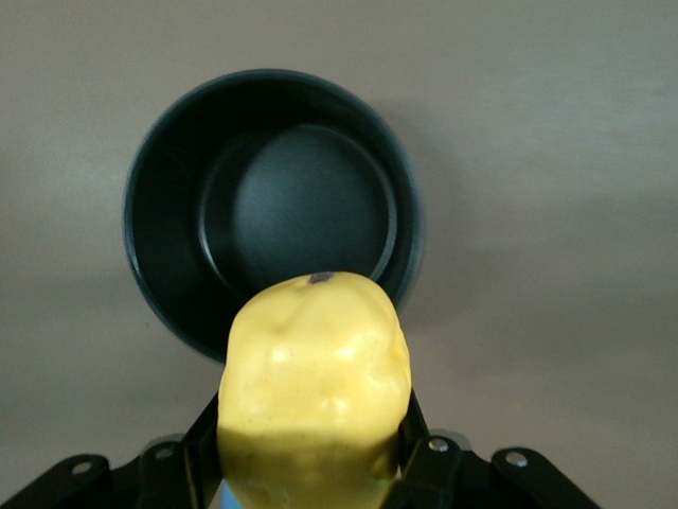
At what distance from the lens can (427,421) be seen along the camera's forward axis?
323 millimetres

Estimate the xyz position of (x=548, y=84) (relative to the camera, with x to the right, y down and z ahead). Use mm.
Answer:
(144, -119, 282)

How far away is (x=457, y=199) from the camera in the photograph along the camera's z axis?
0.978ft

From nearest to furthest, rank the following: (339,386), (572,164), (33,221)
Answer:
(339,386) < (572,164) < (33,221)

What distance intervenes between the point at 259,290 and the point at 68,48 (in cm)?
23.7

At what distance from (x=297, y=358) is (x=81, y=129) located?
30.5cm

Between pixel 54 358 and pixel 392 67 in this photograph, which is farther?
pixel 54 358

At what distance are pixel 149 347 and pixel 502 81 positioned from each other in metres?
0.341

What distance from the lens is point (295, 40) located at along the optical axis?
0.967 feet

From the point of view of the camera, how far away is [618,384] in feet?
0.997

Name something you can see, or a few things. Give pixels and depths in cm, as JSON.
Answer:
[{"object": "pot", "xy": [159, 212], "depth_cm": 26.4}, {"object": "potato", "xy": [313, 392], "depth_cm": 12.1}]

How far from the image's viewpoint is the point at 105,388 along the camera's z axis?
348 mm

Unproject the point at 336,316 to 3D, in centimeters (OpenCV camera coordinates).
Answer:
(-0.2, 1.9, 12.8)

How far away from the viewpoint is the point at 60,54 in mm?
314

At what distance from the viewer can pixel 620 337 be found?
30.0 cm

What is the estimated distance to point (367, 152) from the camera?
0.293 metres

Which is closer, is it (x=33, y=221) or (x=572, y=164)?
(x=572, y=164)

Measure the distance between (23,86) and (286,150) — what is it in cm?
21.9
